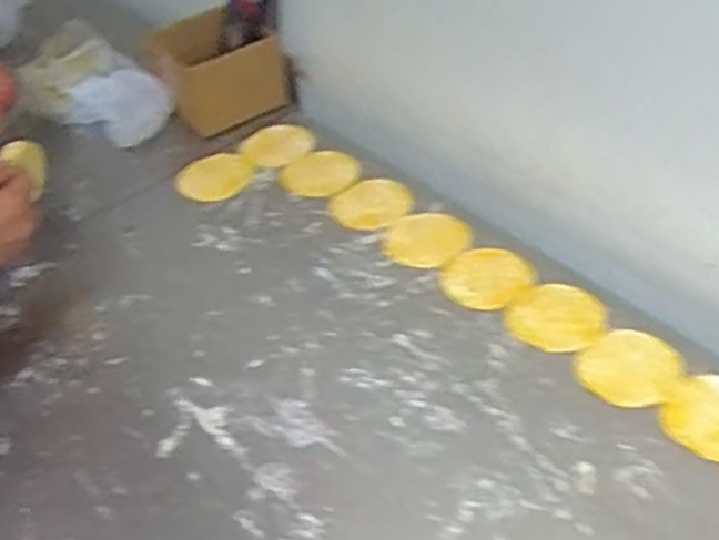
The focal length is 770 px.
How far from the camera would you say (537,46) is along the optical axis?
30.58 inches

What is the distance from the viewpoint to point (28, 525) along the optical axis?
0.626 meters

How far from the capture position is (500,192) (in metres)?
0.838

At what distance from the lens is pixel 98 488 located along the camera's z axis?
0.643 meters

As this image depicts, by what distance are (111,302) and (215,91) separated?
0.966 feet

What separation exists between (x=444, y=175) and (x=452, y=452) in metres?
0.339

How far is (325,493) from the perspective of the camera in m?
0.624

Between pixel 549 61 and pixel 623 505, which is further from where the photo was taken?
pixel 549 61

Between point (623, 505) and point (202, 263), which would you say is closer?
point (623, 505)

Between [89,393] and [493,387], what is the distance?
37.0cm

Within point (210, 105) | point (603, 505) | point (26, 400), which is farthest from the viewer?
point (210, 105)

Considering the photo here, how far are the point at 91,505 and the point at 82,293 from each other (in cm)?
24.3

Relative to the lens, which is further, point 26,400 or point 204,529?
point 26,400

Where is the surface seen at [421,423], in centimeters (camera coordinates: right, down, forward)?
(5.3, 13.2, 66.7)

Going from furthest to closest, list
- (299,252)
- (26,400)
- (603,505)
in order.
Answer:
(299,252) → (26,400) → (603,505)

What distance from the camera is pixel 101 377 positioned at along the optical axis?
2.397 feet

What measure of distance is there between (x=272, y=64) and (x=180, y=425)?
0.484 metres

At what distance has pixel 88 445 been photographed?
26.63 inches

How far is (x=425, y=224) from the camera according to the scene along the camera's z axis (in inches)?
33.22

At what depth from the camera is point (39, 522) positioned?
0.626m

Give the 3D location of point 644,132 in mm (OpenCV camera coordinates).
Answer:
(278, -135, 755)

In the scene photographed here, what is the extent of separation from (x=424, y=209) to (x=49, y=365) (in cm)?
41.4

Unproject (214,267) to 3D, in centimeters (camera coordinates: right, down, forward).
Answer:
(-15.1, -0.2, 81.2)
